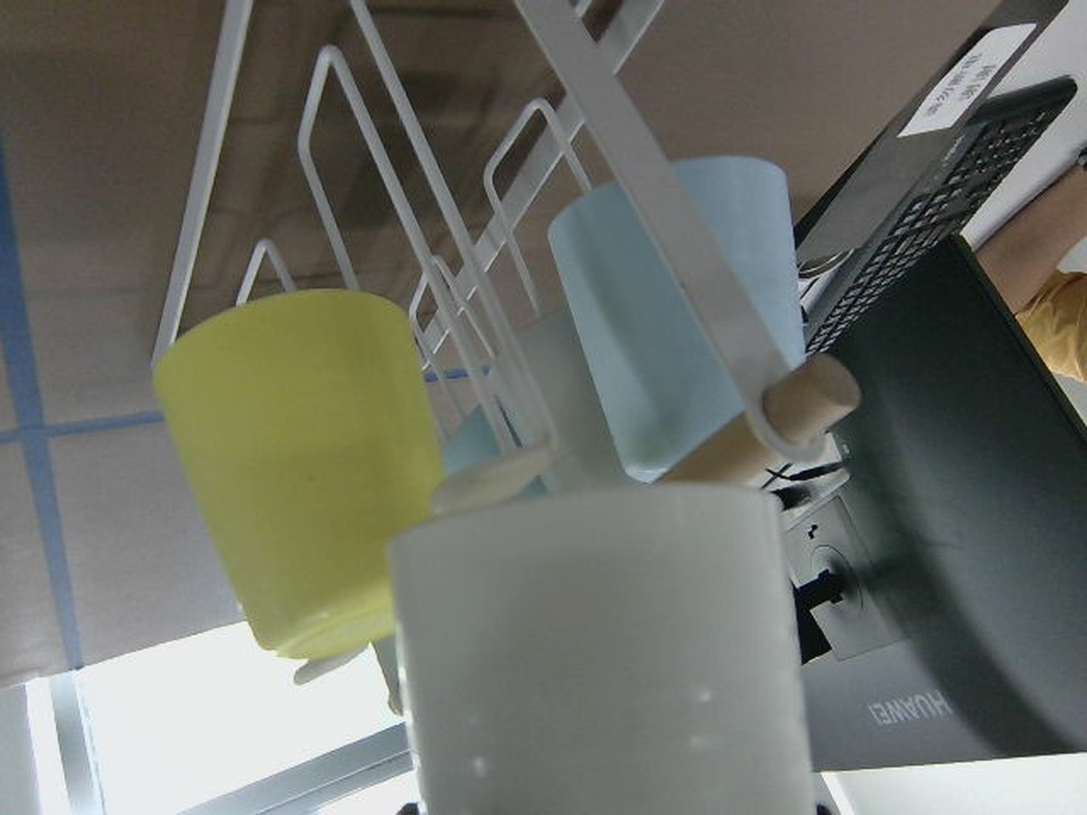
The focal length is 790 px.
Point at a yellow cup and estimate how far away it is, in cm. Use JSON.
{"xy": [292, 398], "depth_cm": 19.4}
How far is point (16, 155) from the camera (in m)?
0.231
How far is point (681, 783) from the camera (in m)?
0.101
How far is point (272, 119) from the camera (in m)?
0.256
